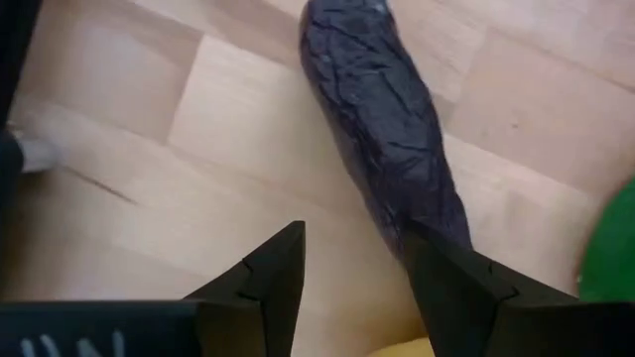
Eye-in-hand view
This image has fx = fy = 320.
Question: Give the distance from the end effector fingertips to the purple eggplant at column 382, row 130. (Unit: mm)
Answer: Measured from the fingertips, the purple eggplant at column 382, row 130 is 38 mm away.

